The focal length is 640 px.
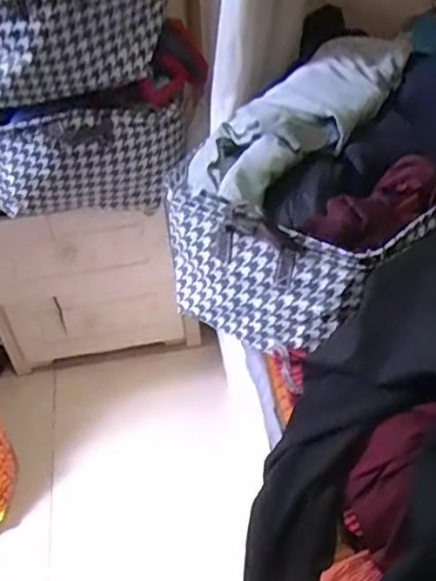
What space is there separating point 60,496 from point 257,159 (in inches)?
34.40

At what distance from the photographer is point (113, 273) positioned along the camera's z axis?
1404 mm

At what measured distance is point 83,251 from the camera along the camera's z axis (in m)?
1.335

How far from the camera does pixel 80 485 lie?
133.9 centimetres

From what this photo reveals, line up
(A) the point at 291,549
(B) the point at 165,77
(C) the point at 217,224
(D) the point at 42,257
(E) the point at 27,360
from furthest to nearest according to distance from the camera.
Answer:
(E) the point at 27,360, (D) the point at 42,257, (B) the point at 165,77, (C) the point at 217,224, (A) the point at 291,549

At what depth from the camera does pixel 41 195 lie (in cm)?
113.5

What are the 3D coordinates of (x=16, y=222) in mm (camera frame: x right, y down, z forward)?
(-380, -123, 1242)

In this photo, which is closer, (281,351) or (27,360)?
(281,351)

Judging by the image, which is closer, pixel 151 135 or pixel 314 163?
pixel 314 163

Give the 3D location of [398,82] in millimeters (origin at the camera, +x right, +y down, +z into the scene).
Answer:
(250, -283, 938)

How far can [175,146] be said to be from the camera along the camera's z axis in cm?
118.4

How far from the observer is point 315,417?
2.135 feet

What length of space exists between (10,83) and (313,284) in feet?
1.955

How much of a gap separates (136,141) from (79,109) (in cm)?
10.3

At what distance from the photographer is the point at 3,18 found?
94.7 cm

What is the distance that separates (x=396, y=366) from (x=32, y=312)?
3.292 ft

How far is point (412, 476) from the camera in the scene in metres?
0.559

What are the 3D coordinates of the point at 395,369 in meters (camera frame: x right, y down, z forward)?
(0.168, 0.075, 0.599)

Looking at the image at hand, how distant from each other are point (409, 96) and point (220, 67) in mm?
267

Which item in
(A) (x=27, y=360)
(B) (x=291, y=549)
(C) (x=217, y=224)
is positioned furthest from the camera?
(A) (x=27, y=360)

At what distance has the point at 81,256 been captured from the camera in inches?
52.69

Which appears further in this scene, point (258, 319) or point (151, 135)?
point (151, 135)

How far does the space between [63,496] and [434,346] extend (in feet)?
3.212
